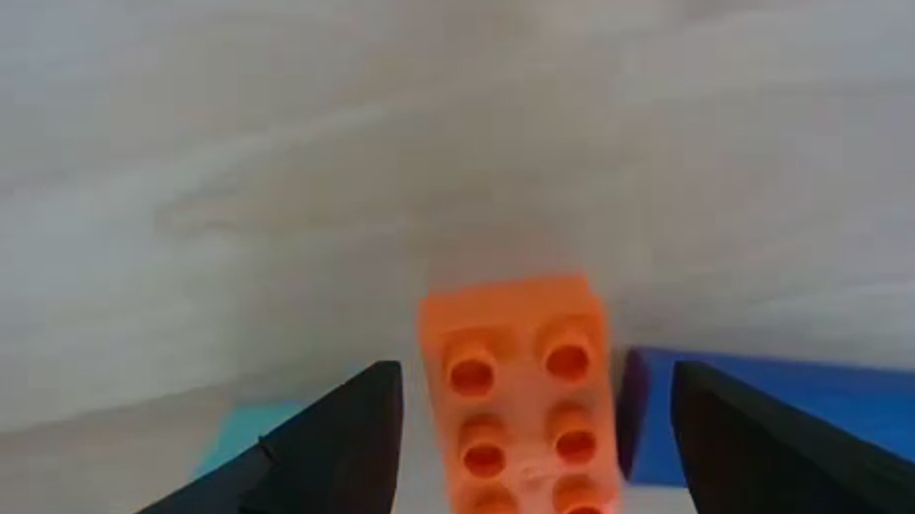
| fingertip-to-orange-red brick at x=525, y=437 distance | 2.2 cm |
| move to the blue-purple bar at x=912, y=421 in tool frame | 10.0 cm to the right / 3.1 cm down / 4.0 cm forward |
